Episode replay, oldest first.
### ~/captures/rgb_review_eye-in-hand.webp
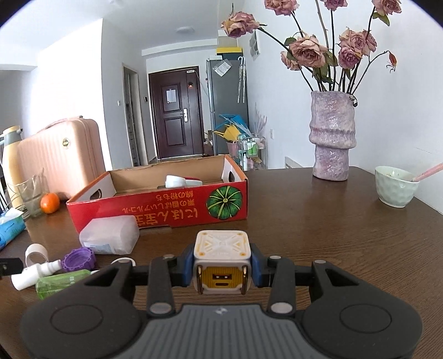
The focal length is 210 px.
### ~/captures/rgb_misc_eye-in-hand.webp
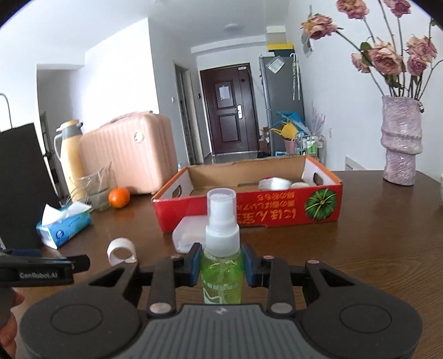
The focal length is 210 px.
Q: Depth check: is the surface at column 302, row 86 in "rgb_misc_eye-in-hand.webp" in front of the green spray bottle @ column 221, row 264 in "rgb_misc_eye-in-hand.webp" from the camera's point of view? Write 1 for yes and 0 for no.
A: 0
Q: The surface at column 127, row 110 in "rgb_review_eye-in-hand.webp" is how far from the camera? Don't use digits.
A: three hundred twelve centimetres
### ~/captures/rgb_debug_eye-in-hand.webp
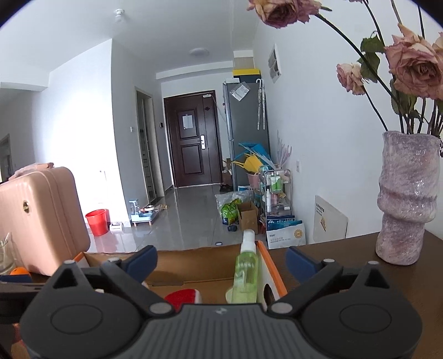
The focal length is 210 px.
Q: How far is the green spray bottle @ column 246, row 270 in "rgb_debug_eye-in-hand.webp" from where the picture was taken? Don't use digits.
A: twenty-six centimetres
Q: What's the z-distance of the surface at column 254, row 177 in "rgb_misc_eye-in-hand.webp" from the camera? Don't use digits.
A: fifty-three centimetres
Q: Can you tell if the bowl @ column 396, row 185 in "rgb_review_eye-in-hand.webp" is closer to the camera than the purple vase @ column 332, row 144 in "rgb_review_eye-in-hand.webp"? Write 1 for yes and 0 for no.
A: 1
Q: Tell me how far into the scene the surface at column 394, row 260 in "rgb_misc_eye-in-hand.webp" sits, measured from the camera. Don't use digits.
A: twenty centimetres
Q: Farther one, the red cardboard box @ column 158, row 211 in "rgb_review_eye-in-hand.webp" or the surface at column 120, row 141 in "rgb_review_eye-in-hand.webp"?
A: the surface at column 120, row 141 in "rgb_review_eye-in-hand.webp"
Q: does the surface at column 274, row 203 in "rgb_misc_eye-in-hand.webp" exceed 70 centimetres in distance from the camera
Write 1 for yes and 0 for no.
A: 0
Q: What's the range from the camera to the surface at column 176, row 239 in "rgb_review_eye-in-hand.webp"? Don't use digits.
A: thirty-one centimetres
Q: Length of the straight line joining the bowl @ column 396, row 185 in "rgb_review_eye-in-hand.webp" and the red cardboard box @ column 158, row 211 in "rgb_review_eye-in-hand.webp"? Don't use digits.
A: forty-six centimetres
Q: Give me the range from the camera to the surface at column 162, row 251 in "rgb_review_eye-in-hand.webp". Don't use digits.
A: twenty-eight centimetres
